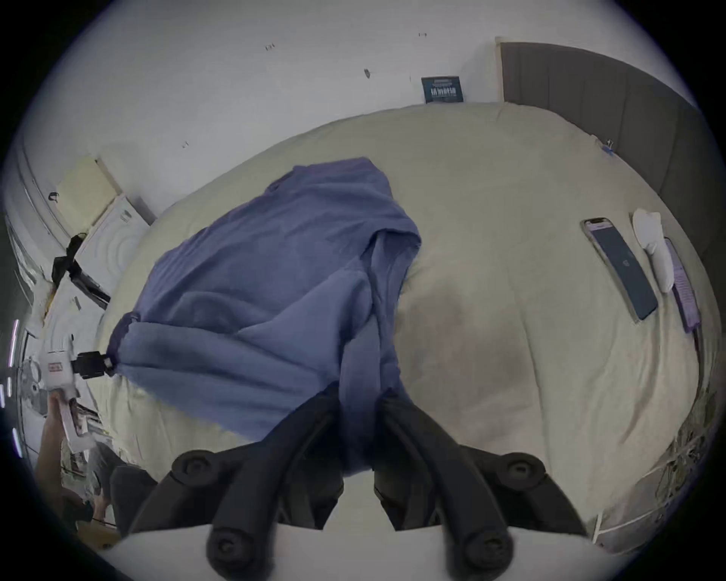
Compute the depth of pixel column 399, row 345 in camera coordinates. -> Roughly 16.3 centimetres.
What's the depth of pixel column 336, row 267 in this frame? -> Roughly 21.8 centimetres.
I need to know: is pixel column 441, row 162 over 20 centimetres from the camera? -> Yep.
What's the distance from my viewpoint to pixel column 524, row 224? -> Roughly 18.7 centimetres.
